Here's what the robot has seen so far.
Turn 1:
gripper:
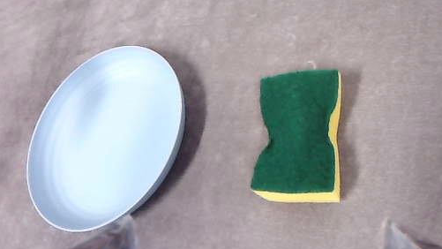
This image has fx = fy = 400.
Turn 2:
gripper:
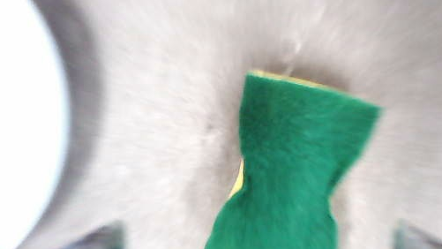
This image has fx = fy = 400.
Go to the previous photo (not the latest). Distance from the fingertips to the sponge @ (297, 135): 17 centimeters.
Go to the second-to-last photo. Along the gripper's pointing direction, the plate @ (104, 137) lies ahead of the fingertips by 29 centimeters.
